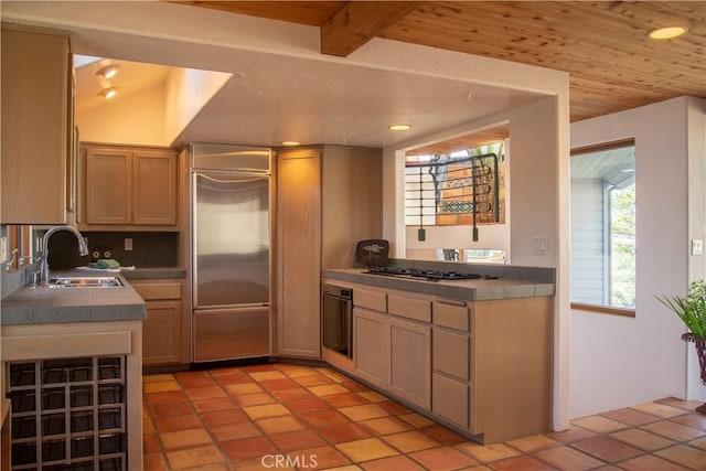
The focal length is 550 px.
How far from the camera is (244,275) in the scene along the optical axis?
5035 millimetres

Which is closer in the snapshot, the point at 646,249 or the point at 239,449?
the point at 239,449

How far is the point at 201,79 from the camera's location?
12.1ft

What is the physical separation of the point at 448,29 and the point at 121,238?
3.96m

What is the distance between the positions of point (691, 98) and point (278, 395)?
3694 mm

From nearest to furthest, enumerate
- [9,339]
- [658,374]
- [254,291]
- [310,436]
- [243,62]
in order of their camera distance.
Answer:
1. [9,339]
2. [243,62]
3. [310,436]
4. [658,374]
5. [254,291]

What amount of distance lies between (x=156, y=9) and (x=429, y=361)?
7.94ft

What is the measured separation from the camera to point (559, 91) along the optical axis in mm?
3320

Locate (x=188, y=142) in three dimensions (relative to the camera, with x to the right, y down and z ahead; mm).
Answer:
(-1471, -826, 4891)

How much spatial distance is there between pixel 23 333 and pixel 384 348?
92.1 inches

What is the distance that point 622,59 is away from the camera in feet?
10.3

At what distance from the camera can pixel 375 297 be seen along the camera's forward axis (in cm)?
401

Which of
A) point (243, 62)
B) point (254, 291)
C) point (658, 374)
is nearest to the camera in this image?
point (243, 62)

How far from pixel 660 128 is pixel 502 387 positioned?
7.86 feet

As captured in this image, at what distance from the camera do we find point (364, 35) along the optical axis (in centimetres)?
241

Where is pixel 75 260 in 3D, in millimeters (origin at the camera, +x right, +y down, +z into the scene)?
(-2624, 240, 5188)

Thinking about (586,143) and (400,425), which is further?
(586,143)

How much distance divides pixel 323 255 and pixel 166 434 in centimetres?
222

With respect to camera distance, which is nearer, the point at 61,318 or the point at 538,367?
the point at 61,318

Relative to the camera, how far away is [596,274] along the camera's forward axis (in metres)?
4.78

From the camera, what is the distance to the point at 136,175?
16.7 feet

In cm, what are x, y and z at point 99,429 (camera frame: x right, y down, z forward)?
(-111, 85, 240)

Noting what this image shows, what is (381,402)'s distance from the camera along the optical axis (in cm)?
392
